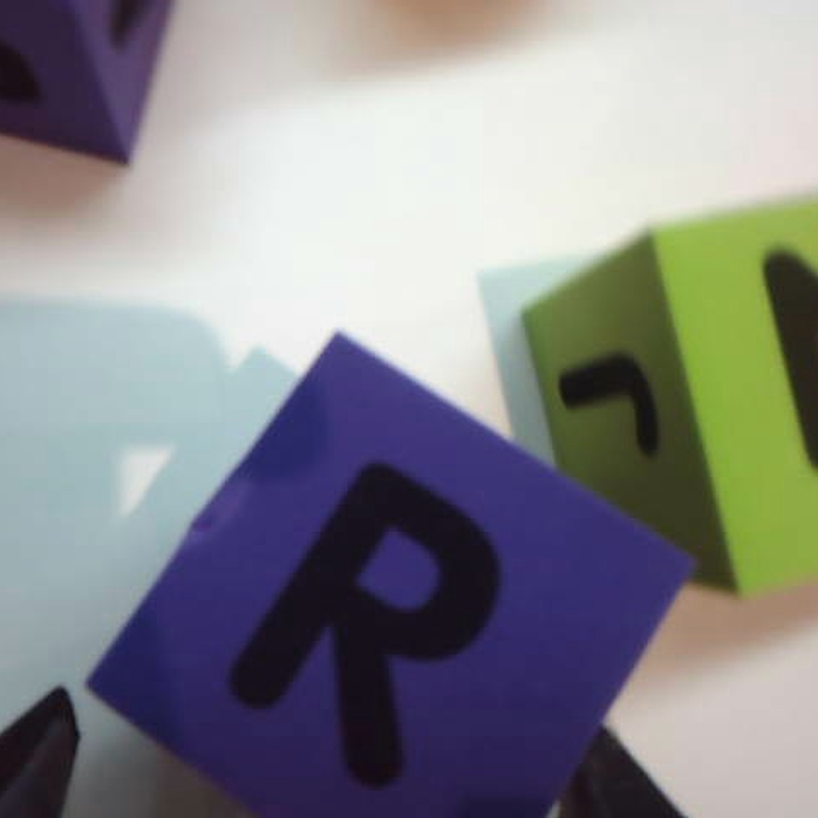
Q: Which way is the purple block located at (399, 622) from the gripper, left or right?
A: right
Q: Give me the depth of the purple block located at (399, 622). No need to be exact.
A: It's 83 mm away.
